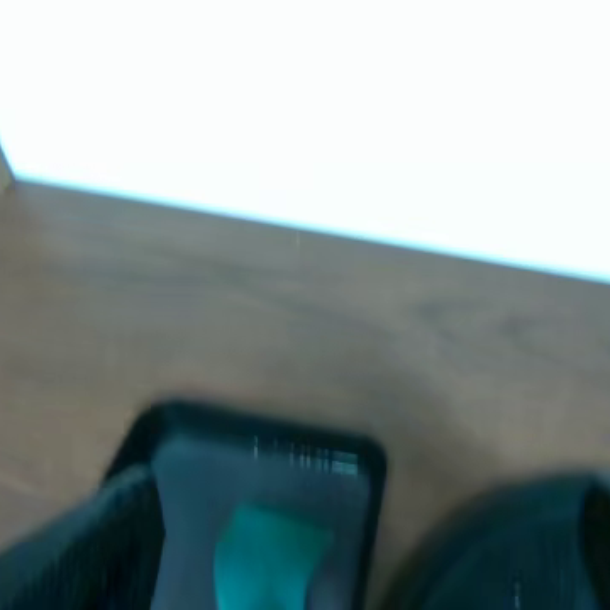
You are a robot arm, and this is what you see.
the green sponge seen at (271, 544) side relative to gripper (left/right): left
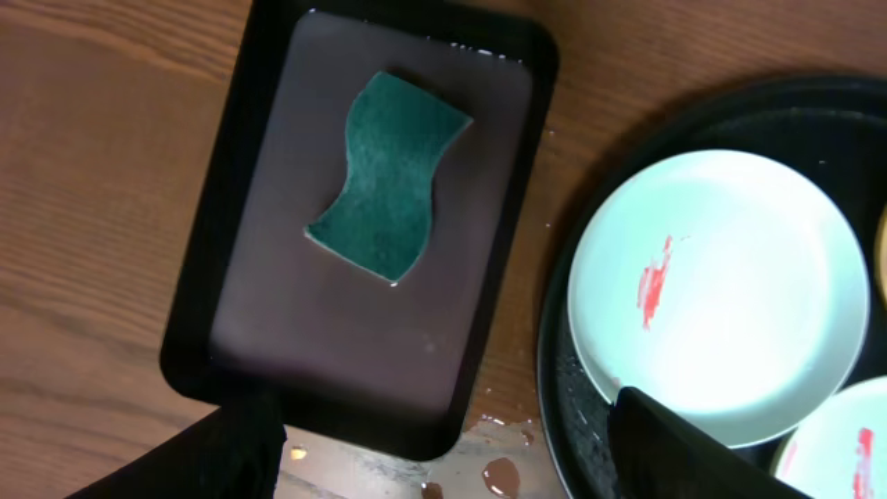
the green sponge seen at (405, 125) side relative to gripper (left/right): left
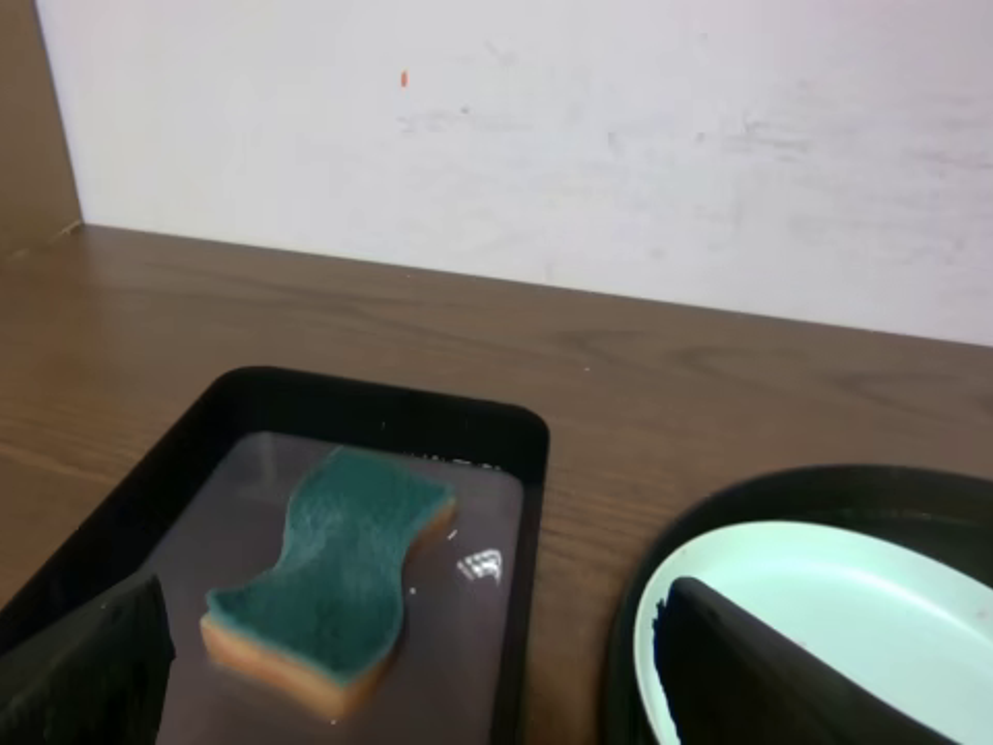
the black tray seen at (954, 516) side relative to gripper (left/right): right
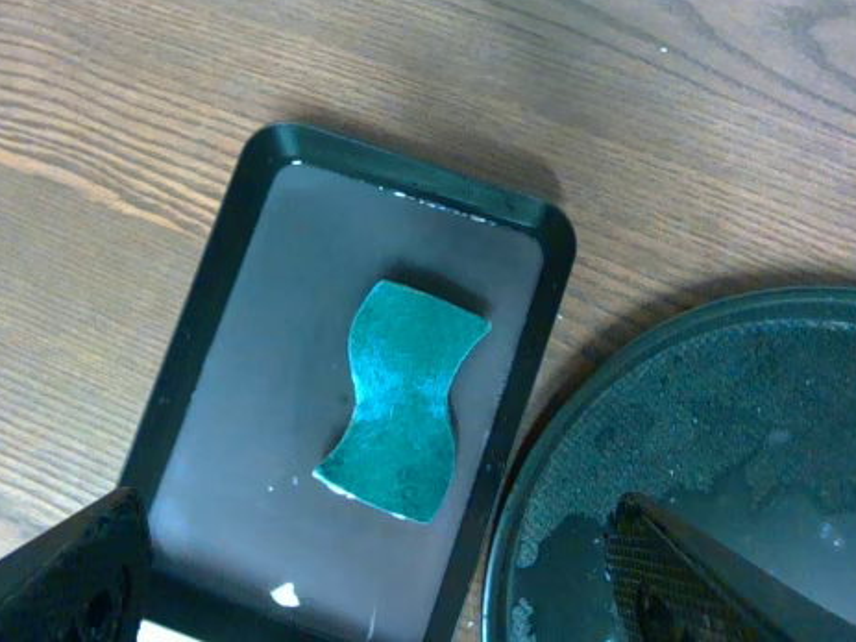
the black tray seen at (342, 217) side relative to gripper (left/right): left
